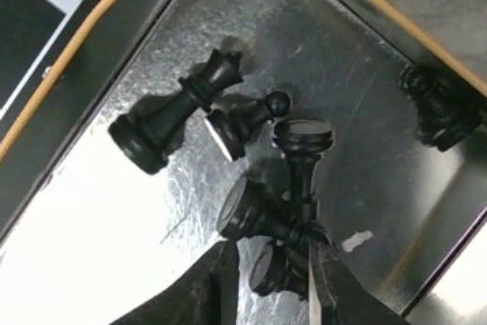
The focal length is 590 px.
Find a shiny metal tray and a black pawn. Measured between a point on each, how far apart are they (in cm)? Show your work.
Shiny metal tray: at (475, 212), depth ≈ 18.6 cm
Black pawn: at (235, 123), depth ≈ 16.5 cm
Gap in the image plane ≈ 7.8 cm
Depth gap = 18.6 - 16.5 = 2.1 cm
Straight-line distance = √(gap in the image plane² + depth gap²) = √(7.8² + 2.1²) = 8.1 cm
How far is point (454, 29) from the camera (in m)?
0.17
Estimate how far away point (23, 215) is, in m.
0.18
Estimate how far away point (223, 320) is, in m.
0.13
